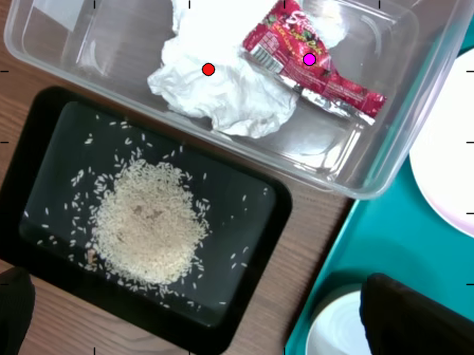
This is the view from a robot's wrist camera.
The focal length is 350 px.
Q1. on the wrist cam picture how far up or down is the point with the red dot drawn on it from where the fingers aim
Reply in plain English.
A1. The point with the red dot drawn on it is 1.0 cm up.

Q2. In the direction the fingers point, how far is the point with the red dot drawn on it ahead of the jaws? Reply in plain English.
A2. About 26.8 cm along the axis.

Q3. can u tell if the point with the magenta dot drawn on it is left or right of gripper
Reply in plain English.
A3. For the point with the magenta dot drawn on it, it's right.

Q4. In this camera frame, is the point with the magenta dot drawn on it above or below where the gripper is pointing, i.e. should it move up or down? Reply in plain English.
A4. Up from the camera's view.

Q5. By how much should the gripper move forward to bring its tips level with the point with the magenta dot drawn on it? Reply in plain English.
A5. Estimated 25.4 cm.

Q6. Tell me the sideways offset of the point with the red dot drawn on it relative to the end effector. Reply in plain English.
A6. Around 1.0 cm to the right.

